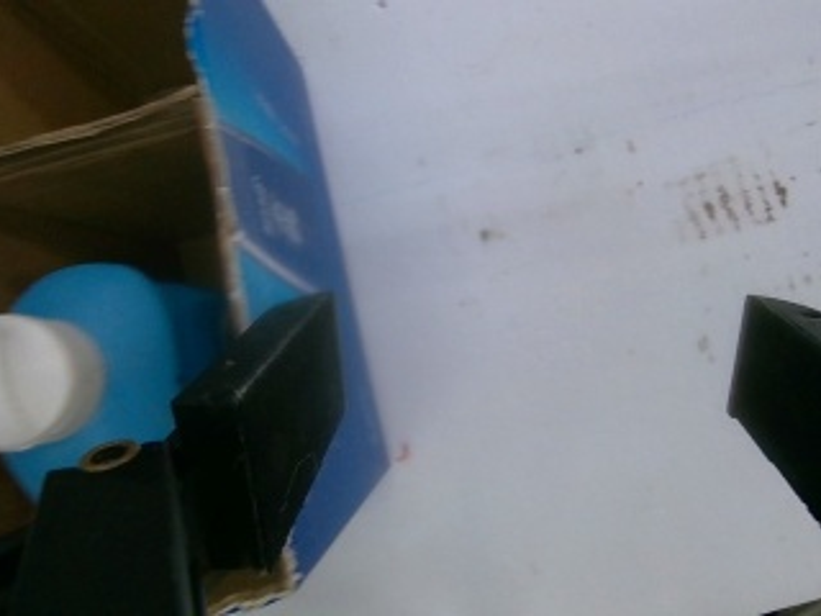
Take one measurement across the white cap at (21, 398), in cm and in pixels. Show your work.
Actual size ≈ 3.1 cm
Edges: (21, 316), (21, 447)
Size in the image = 447 − 316 = 131 px
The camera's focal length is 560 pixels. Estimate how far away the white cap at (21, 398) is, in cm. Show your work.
Distance from the camera = focal length × actual size ÷ size in the image = 560 × 3.1 ÷ 131 = 13.3 cm
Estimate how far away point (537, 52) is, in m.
0.337
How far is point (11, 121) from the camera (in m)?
0.219
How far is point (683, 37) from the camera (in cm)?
33.9
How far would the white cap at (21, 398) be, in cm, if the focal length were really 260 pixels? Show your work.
Distance from the camera = focal length × actual size ÷ size in the image = 260 × 3.1 ÷ 131 = 6.2 cm
